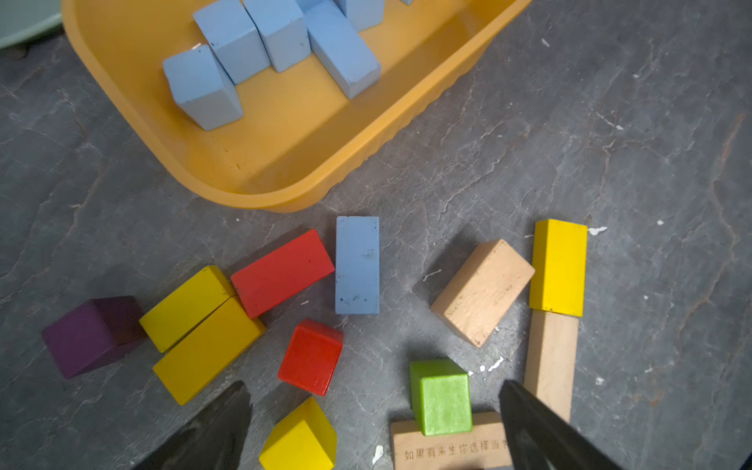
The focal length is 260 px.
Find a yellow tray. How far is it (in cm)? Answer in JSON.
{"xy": [270, 162], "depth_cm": 18.7}
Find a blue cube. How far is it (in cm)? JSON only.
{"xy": [202, 87], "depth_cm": 15.9}
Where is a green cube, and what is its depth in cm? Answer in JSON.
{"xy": [440, 384], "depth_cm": 15.2}
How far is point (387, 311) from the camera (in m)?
0.184
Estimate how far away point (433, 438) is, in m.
0.163
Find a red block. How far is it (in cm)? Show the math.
Position in the image: (299, 263)
Edges: (240, 298), (325, 249)
Apparent size = √((325 - 240)² + (298 - 249)²) = 98 px
Physical size ≈ 6.0 cm
Distance = focal length · physical size / apparent size = 260 · 6.0 / 98 = 15.9 cm
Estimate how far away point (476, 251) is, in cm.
18.6
